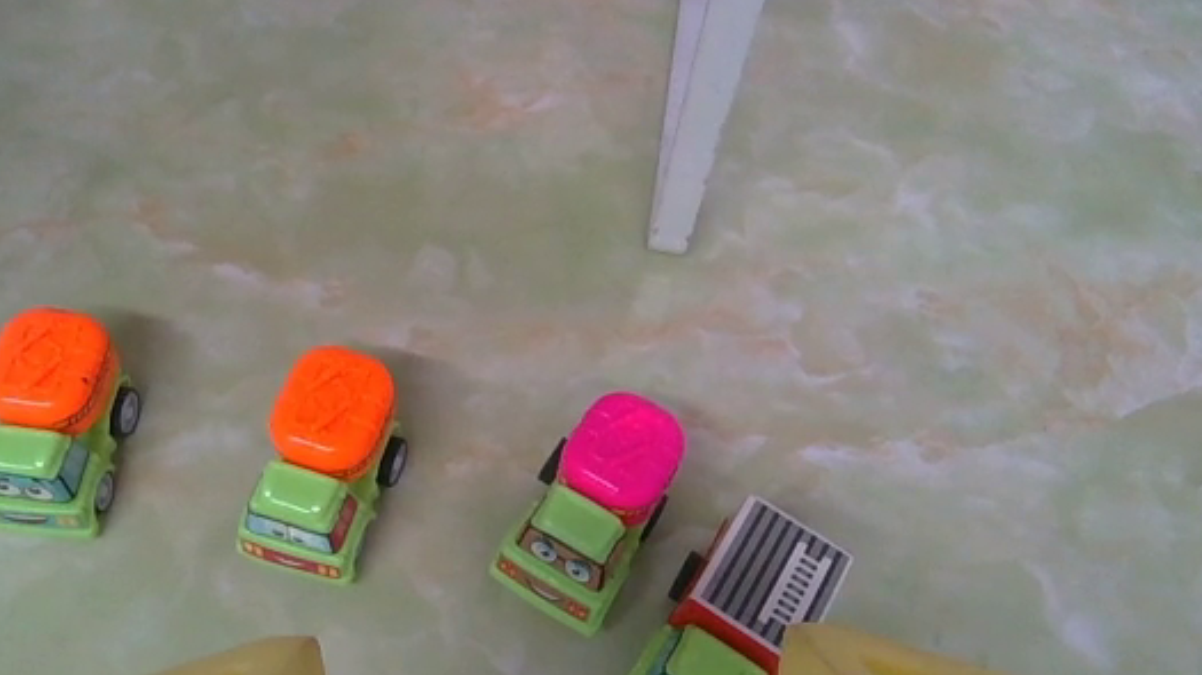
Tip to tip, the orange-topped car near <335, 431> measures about 54 millimetres.
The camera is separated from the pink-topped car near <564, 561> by 201 millimetres.
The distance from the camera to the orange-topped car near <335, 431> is 204 millimetres.
